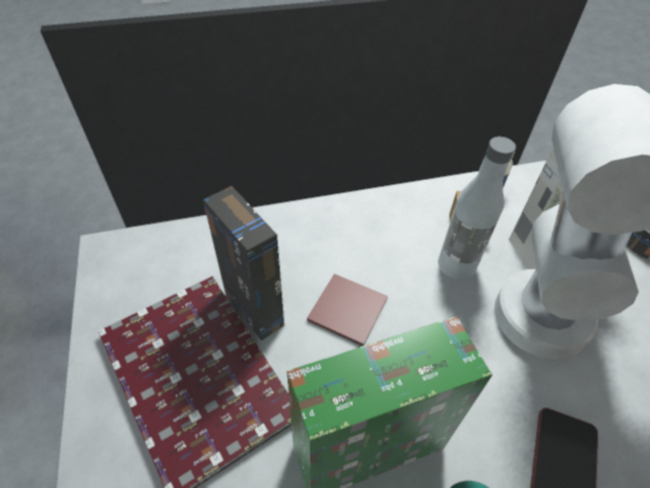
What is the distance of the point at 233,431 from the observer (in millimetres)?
561

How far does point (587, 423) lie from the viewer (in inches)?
22.96

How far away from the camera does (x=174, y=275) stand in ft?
2.366

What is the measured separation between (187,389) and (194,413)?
3.2 centimetres

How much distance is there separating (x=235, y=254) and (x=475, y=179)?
1.038 ft

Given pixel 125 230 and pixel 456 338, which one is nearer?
pixel 456 338

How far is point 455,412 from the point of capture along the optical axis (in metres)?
0.463

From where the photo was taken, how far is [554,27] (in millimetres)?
1024

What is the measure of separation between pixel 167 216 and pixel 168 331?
56.8cm

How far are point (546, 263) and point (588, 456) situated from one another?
22.8 cm

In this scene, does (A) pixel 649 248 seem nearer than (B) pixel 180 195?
Yes

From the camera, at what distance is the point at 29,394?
4.334 ft

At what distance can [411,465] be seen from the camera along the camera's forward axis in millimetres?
556

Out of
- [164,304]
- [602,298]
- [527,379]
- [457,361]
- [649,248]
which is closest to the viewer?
[457,361]

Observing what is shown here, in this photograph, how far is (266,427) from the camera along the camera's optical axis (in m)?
0.565

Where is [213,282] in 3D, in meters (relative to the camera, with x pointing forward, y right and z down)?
(0.697, -0.161, 0.055)

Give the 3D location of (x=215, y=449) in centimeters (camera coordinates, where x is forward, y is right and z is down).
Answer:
(54.7, -12.4, 23.4)

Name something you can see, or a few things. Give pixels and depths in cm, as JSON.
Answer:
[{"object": "box", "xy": [247, 260], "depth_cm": 52.3}, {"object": "book", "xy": [196, 383], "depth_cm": 59.7}, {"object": "bottle", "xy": [476, 214], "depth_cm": 62.2}]
